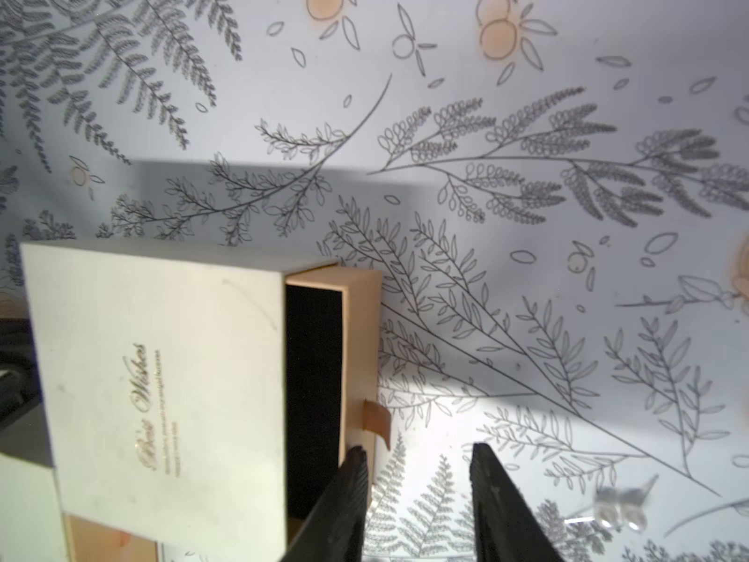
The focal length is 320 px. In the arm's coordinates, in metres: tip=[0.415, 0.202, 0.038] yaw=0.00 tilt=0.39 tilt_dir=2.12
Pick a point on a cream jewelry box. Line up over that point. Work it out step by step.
Cream jewelry box: at (207, 352)
Where the gripper would land: (431, 417)
Gap right in the image: about -0.062 m
Gap up in the image: about 0.030 m
Image right, in the arm's axes = (cos(yaw), sin(yaw)) = (cos(0.00), sin(0.00)) = (1.000, 0.000)
Image up, in the arm's axes = (-sin(yaw), cos(yaw)) = (0.000, 1.000)
Move = gap right * image right + gap up * image up = -0.062 * (1.000, 0.000) + 0.030 * (0.000, 1.000) = (-0.062, 0.030) m
Target = tip + move = (0.415, 0.202) + (-0.062, 0.030) = (0.353, 0.232) m
Length of the move = sqrt((-0.062)^2 + 0.030^2) = 0.069 m
Lined up before moving (within 0.02 m)? 0.069 >= 0.02, so no
